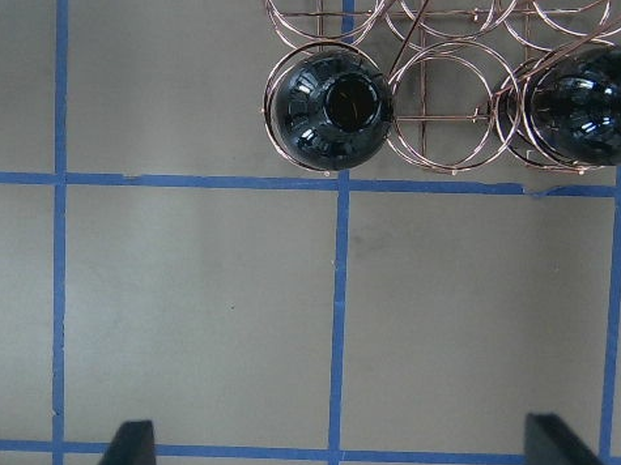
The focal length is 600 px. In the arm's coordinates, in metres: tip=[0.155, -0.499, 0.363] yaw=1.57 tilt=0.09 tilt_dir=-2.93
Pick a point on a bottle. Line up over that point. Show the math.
Bottle: pixel (608, 102)
Spot straight below the gripper: (314, 273)
Error right in the image ≈ 0.163 m
Error up in the image ≈ 0.113 m
Image right, in the arm's axes = (cos(yaw), sin(yaw)) = (cos(1.57), sin(1.57)) = (0.001, 1.000)
Image up, in the arm's axes = (-sin(yaw), cos(yaw)) = (-1.000, 0.001)
Move = error right * image right + error up * image up = 0.163 * (0.001, 1.000) + 0.113 * (-1.000, 0.001) = (-0.113, 0.163) m
Goal = tip + move = (0.155, -0.499) + (-0.113, 0.163) = (0.042, -0.336) m
Length of the move = sqrt((-0.113)^2 + 0.163^2) = 0.198 m
Lined up before moving (within 0.02 m)? 0.198 >= 0.02, so no
